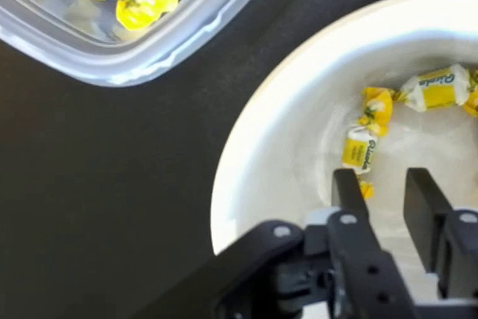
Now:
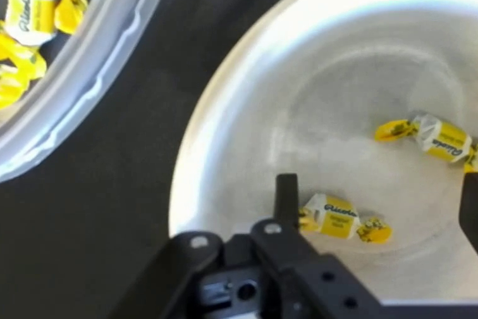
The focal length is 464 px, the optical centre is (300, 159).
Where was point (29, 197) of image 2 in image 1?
[138, 110]
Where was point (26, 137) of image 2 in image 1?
[150, 53]
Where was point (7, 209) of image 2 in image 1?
[119, 116]
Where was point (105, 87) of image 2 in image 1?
[223, 23]
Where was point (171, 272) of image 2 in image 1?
on the gripper
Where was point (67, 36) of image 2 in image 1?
out of view
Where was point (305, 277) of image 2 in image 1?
on the gripper
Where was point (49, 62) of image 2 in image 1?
out of view
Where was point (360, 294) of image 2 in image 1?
on the gripper
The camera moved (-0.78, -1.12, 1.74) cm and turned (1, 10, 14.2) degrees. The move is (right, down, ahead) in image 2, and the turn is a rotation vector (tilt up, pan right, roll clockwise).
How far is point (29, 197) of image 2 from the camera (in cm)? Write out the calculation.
Match in image 1: (138, 110)
Lens distortion: small
With the camera's turn undone = (138, 110) rotated by (-1, -10, -14.2) degrees = (34, 170)
Disparity in y = 170 − 197 = -27 px
Pixels from centre = 170 − 159 = 11 px
Depth = (focal length × move down − pixels from centre × move ahead) ÷ disparity = (464 × (-1.12) − 11 × 1.74) ÷ (-27) = (-519.68 − 19.14) ÷ (-27) = -538.82 ÷ (-27) = 20.0 cm
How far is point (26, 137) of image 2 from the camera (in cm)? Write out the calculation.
Match in image 1: (150, 53)
Lens distortion: small
With the camera's turn undone = (150, 53) rotated by (-1, -10, -14.2) degrees = (33, 107)
Disparity in y = 107 − 137 = -30 px
Pixels from centre = 107 − 159 = -52 px
Depth = (focal length × move down − pixels from centre × move ahead) ÷ disparity = (464 × (-1.12) − (-52) × 1.74) ÷ (-30) = (-519.68 − (-90.48)) ÷ (-30) = -429.2 ÷ (-30) = 14.3 cm
